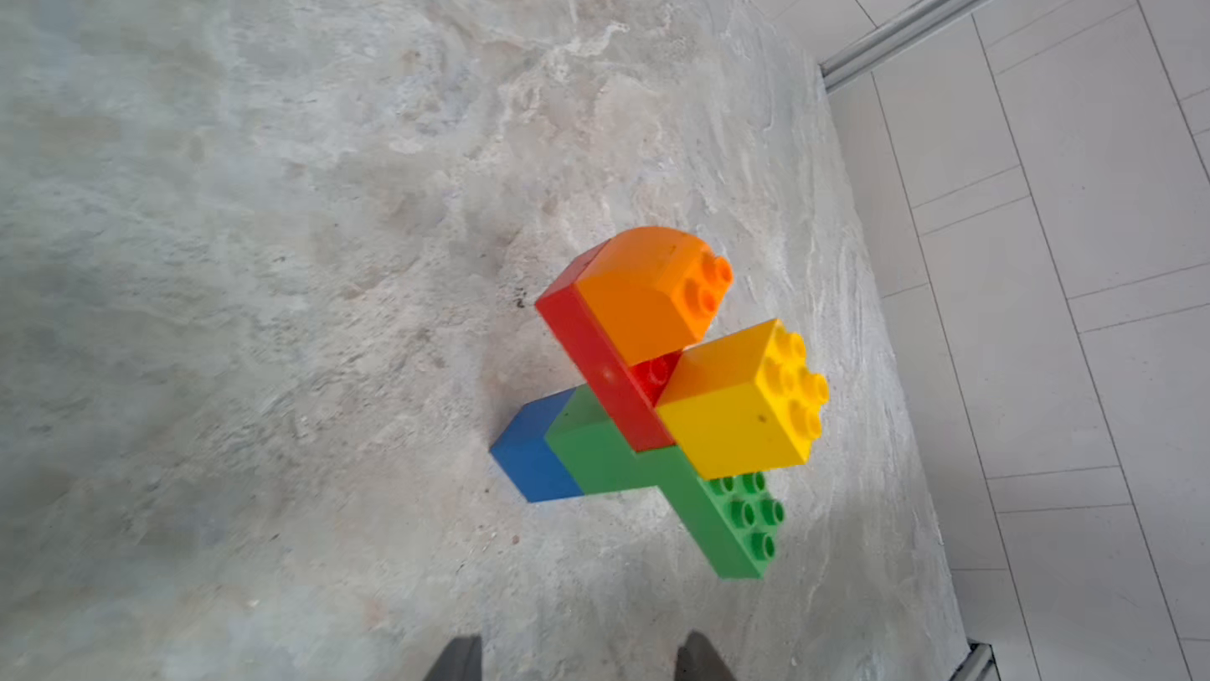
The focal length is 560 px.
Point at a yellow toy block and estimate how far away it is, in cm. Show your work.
Location: (739, 403)
Endpoints: (669, 432), (825, 378)
Apparent size = √((825 − 669)² + (432 − 378)²) = 165 px
Actual size ≈ 5.2 cm
Distance = focal length × actual size / apparent size = 560 × 5.2 / 165 = 17.6 cm
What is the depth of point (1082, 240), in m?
0.618
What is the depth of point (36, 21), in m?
0.173
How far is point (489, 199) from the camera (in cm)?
28.5
